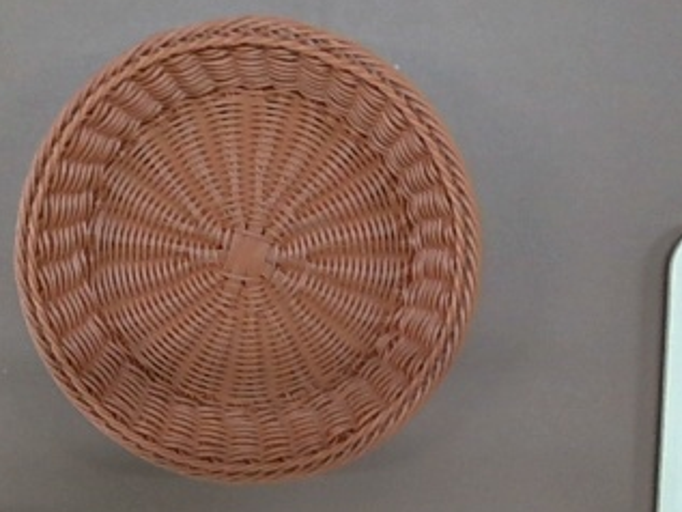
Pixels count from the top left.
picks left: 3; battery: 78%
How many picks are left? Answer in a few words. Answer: 3 picks
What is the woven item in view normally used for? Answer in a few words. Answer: Holding bread, fruit or small items
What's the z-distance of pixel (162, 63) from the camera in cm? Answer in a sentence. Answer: The range from the camera to pixel (162, 63) is 51.5 cm.
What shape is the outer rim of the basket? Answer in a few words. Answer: Round, like a circle
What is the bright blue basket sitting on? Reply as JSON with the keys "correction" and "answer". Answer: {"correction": "The basket is reddish-brown, not bright blue.", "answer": "a plain grey surface"}
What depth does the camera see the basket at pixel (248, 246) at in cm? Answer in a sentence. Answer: From the lens, the basket at pixel (248, 246) is about 56.8 cm away.
